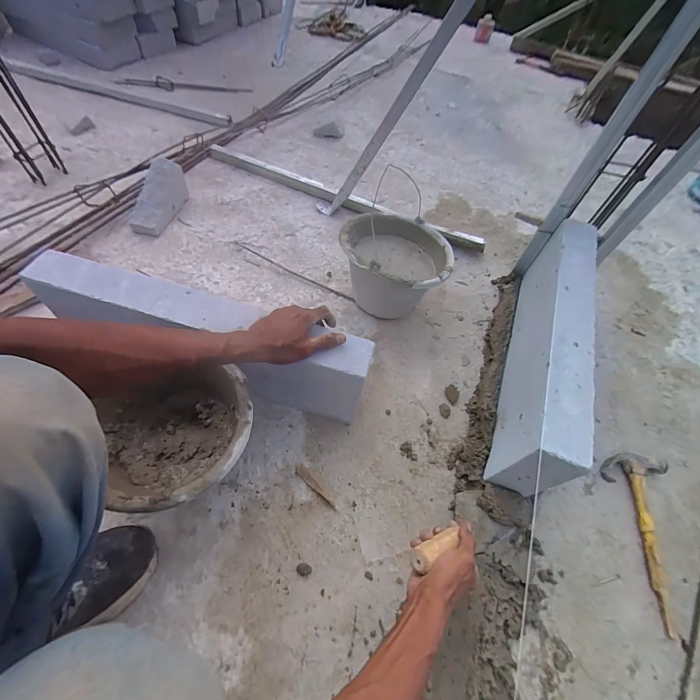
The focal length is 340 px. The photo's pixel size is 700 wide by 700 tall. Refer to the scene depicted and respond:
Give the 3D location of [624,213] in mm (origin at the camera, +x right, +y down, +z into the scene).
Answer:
(602, -299, 745)

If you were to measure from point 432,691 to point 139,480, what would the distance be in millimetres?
517

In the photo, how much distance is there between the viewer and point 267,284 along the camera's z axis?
871mm

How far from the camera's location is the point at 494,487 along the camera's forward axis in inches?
23.83

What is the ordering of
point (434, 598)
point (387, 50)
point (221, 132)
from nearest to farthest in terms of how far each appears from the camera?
point (434, 598)
point (221, 132)
point (387, 50)

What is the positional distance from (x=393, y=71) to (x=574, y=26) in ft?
3.847

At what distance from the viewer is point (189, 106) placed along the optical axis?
1222 millimetres

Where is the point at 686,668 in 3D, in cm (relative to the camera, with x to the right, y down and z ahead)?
(51.6, 48.8, 52.1)

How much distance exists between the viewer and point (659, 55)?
1.749ft

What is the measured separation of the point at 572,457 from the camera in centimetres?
46.2

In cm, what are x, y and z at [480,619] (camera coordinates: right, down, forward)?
(19.7, 40.8, 51.4)

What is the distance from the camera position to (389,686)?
32.7 centimetres

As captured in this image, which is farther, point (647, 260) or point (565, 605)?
point (647, 260)

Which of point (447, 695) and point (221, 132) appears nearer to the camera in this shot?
point (447, 695)

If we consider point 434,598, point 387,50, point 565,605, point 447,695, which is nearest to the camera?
point 434,598

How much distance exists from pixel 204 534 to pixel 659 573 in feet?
2.540

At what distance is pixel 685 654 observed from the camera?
53.0 centimetres

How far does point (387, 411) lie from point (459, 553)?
0.303 metres

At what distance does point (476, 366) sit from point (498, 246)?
44.5cm

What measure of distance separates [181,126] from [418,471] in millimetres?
1447

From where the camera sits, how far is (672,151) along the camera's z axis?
0.665 metres

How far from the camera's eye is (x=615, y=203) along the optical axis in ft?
2.466

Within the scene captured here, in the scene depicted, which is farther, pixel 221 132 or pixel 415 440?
pixel 221 132
